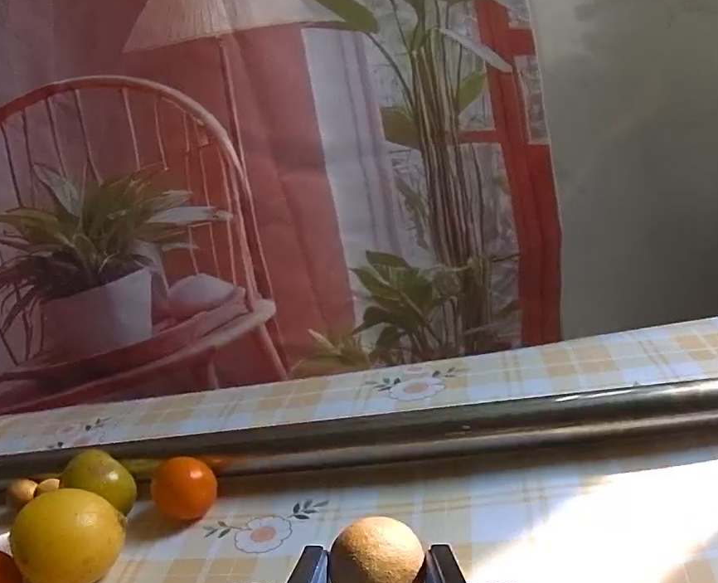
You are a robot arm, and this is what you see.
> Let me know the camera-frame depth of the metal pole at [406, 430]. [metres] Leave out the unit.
0.328
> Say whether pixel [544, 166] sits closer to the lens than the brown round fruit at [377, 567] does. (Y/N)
N.
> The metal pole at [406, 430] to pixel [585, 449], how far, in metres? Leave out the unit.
0.099
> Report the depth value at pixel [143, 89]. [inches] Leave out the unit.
27.0
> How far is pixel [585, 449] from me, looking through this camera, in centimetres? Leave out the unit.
31.2
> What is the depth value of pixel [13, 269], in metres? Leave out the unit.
0.657
